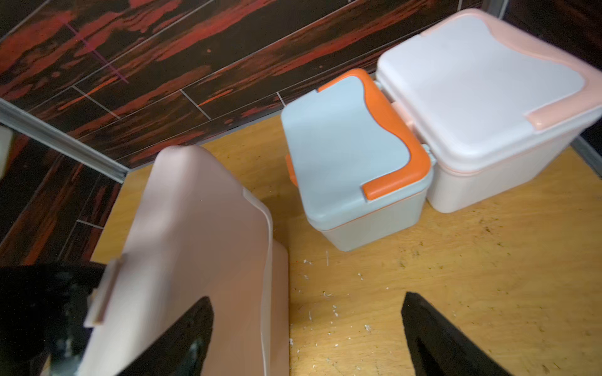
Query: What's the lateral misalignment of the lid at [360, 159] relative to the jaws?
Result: 6.3 cm right.
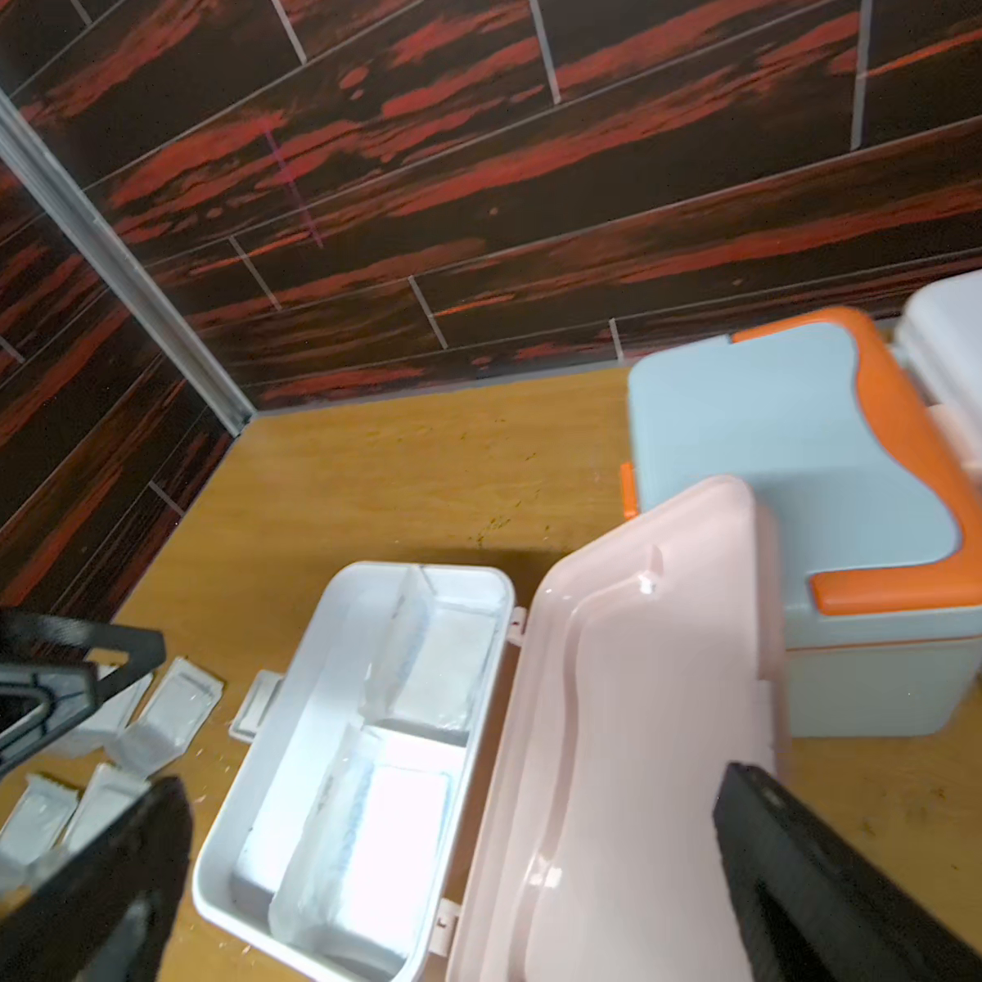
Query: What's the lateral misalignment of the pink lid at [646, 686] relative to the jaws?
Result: 9.2 cm right.
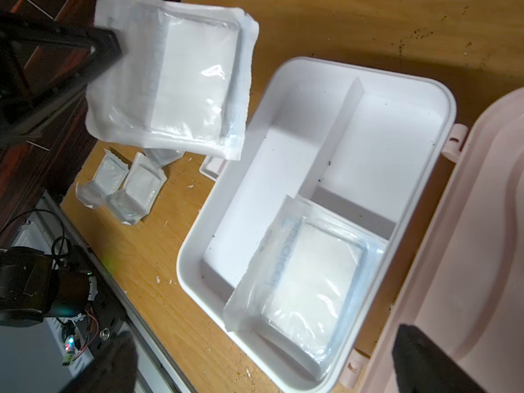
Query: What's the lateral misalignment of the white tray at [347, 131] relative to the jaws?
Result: 6.9 cm right.
